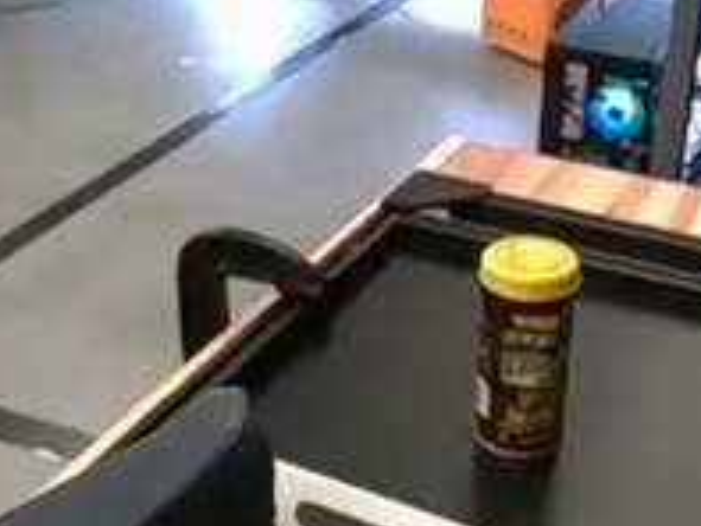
Compute the depth of the point at (307,55) in camera coordinates.
A) 379 cm B) 811 cm
A
Of the two, the point at (250,1) and the point at (55,72), which is closest to the camera?
A) the point at (250,1) B) the point at (55,72)
B
Depth to the point at (560,261), please.
A) 118 cm B) 14 cm C) 58 cm D) 28 cm
C
Estimate how far the point at (240,346) lies from the point at (560,261) in the physical scene.
A) 21 cm B) 45 cm
A
How far away from the viewer does the point at (596,346) sit?
A) 71 cm B) 289 cm C) 35 cm D) 143 cm
A
Measure the straight-line distance from the point at (596,346) to the point at (250,1).
A) 139 cm B) 227 cm C) 373 cm
C
Compared with the point at (293,204), is the point at (240,346) closer to the camera?
A) No B) Yes
B
How long would a straight line from the point at (307,55) to the point at (55,72) be?
A) 127 cm B) 77 cm C) 211 cm
B
